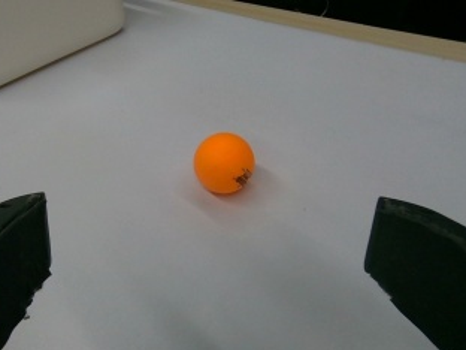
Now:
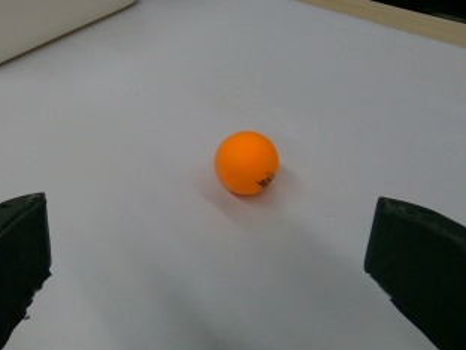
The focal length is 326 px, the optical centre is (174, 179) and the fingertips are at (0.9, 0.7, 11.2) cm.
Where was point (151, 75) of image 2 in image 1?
[136, 93]
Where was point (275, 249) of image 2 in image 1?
[256, 244]
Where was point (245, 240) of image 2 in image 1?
[226, 236]
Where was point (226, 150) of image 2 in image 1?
[203, 151]
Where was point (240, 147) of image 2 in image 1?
[216, 147]
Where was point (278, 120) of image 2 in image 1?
[256, 126]
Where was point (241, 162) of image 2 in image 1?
[217, 160]
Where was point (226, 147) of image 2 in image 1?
[203, 148]
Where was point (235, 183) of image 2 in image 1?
[213, 182]
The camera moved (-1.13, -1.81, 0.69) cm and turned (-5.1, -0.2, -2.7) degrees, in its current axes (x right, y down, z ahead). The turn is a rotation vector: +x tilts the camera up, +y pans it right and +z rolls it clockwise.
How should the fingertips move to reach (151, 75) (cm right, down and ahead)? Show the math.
Same point in image 1: (136, 93)
Lens distortion: small
With the camera's turn undone = (136, 93) rotated by (5.1, 0.2, 2.7) degrees = (141, 59)
Parallax in y = 59 - 75 = -16 px
Pixels from centre = 59 - 179 = -120 px
Depth = (focal length * move down - pixels from centre * move ahead) / parallax = (326 * (-1.81) - (-120) * 0.69) / (-16) = (-590.06 - (-82.8)) / (-16) = -507.26 / (-16) = 31.7 cm
Right of the camera = (x - centre x) * depth / focal length = (151 - 174) * 31.7 / 326 = -2.2 cm
Down from the camera = (y - centre y) * depth / focal length = (75 - 179) * 31.7 / 326 = -10.1 cm
Offset = (right, down, depth) - fingertips = (-2.2, -10.1, 31.7) - (0.9, 0.7, 11.2) = (-3.1, -10.8, 20.5) cm
Would closing now pinch that exact spot? no
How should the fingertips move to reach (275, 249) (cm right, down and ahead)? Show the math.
Same point in image 1: (256, 244)
Lens distortion: small
With the camera's turn undone = (256, 244) rotated by (5.1, 0.2, 2.7) degrees = (254, 218)
Parallax in y = 218 - 249 = -31 px
Pixels from centre = 218 - 179 = 39 px
Depth = (focal length * move down - pixels from centre * move ahead) / parallax = (326 * (-1.81) - 39 * 0.69) / (-31) = (-590.06 - 26.91) / (-31) = -616.97 / (-31) = 19.9 cm
Right of the camera = (x - centre x) * depth / focal length = (275 - 174) * 19.9 / 326 = 6.2 cm
Down from the camera = (y - centre y) * depth / focal length = (249 - 179) * 19.9 / 326 = 4.3 cm
Offset = (right, down, depth) - fingertips = (6.2, 4.3, 19.9) - (0.9, 0.7, 11.2) = (5.3, 3.6, 8.7) cm
Would closing now pinch that exact spot? no
